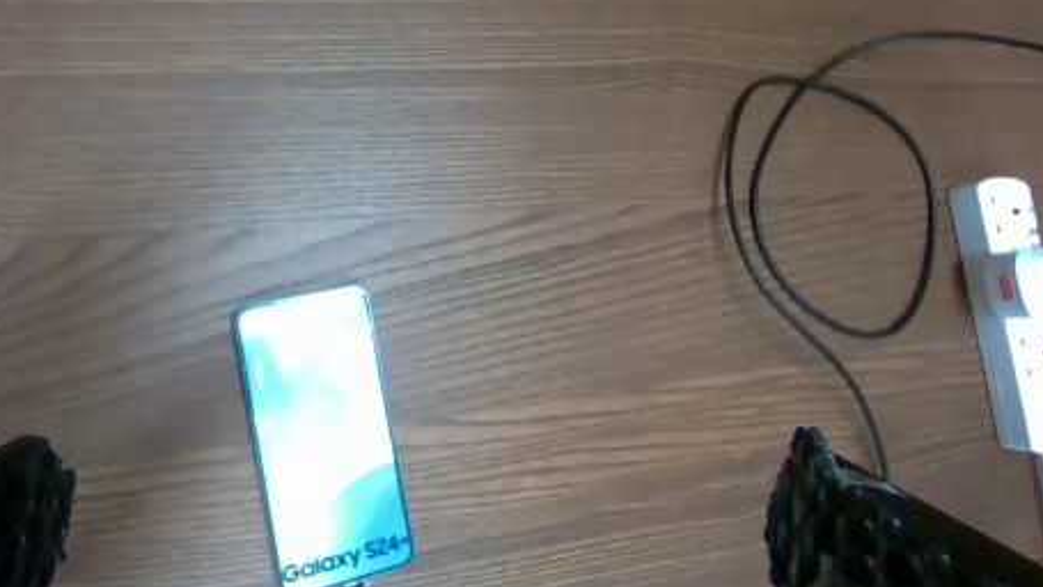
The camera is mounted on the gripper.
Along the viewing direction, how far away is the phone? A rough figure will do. The phone sits about 42 cm away.
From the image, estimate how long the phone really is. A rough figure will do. About 16 cm, I think.
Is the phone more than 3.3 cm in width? yes
